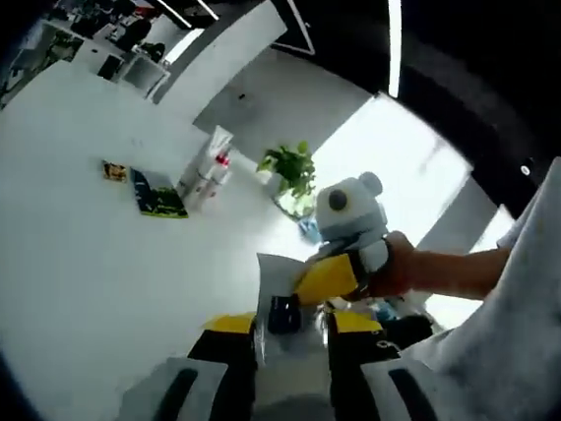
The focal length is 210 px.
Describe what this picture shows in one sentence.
A tilted wrist-camera view shows a gripper with black and yellow parts over a white table with packets, bottles and a plant, while a person's arm reaches in holding a white and yellow device.
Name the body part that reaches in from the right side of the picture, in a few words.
A person's arm
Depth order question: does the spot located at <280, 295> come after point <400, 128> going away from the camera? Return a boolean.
false
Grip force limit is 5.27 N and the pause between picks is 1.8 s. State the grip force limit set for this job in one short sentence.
The grip force limit is 5.27 N.
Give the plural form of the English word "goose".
Geese
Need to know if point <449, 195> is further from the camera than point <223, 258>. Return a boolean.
true
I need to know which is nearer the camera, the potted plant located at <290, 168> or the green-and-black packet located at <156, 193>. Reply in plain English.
The green-and-black packet.
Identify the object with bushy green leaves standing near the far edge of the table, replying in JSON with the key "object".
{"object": "plant"}
